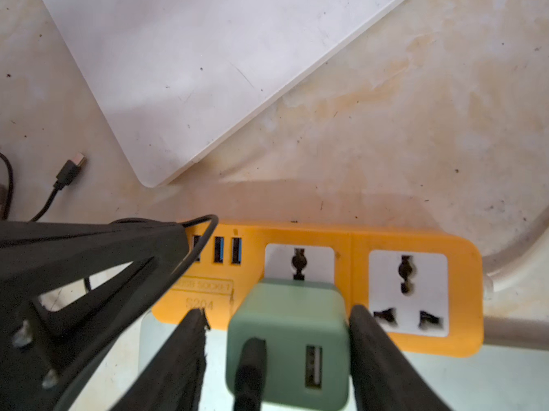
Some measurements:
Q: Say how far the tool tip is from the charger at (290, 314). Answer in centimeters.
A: 0.9 cm
